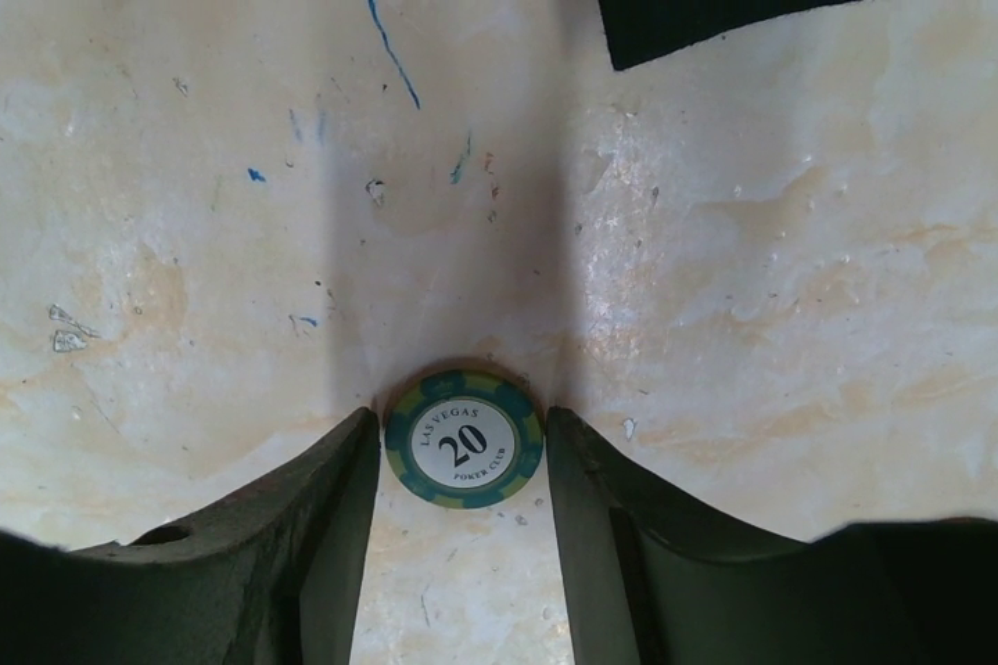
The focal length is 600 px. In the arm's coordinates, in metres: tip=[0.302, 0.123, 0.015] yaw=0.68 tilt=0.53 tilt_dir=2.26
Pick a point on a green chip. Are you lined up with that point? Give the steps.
Green chip: pixel (462, 437)
Where the gripper would land: (465, 418)
Offset right in the picture ≈ 0.000 m
Offset up in the picture ≈ -0.002 m
Picture right, in the arm's axes = (cos(yaw), sin(yaw)) = (cos(0.68), sin(0.68)) = (0.778, 0.629)
Picture up, in the arm's axes = (-sin(yaw), cos(yaw)) = (-0.629, 0.778)
Move = offset right × picture right + offset up × picture up = 0.000 × (0.778, 0.629) + (-0.002) × (-0.629, 0.778) = (0.001, -0.002) m
New position = tip + move = (0.302, 0.123) + (0.001, -0.002) = (0.303, 0.121) m
Distance to move = √(0.001² + (-0.002)²) = 0.002 m
Lined up (within 0.02 m)? 0.002 < 0.02, so yes
